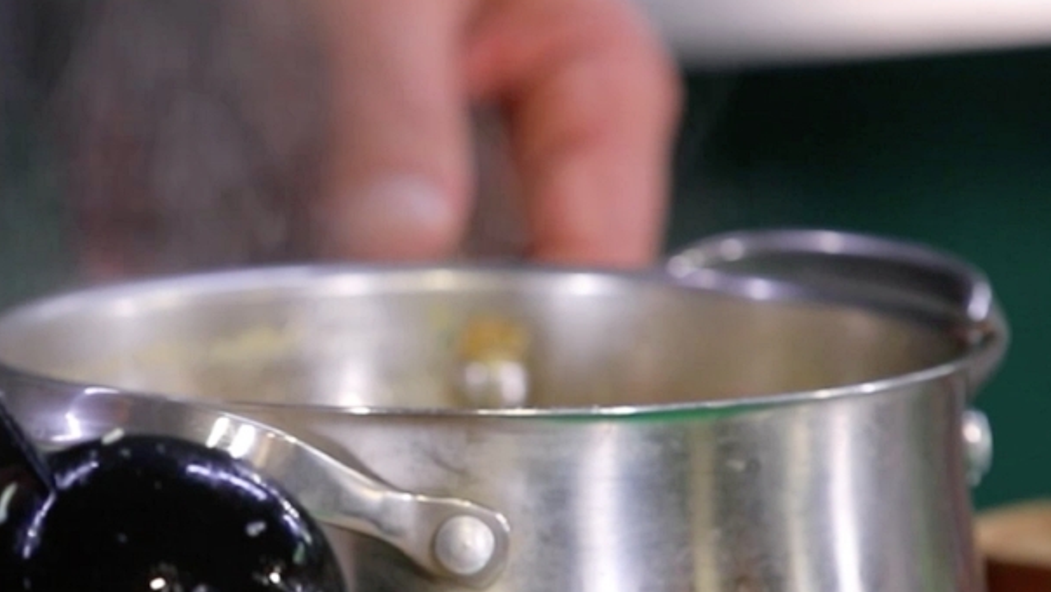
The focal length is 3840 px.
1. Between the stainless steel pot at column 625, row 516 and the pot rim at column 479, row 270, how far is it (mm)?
The 3D distance between the pot rim at column 479, row 270 and the stainless steel pot at column 625, row 516 comes to 199 millimeters.
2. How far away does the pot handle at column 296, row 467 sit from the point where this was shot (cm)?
The camera sees the pot handle at column 296, row 467 at a depth of 75 centimeters.
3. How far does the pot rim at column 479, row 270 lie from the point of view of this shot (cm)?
Measured from the camera, the pot rim at column 479, row 270 is 96 centimeters away.
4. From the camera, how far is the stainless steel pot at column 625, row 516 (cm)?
The stainless steel pot at column 625, row 516 lies at roughly 77 centimeters from the camera.
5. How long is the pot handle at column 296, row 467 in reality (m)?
The physical length of the pot handle at column 296, row 467 comes to roughly 0.10 meters.
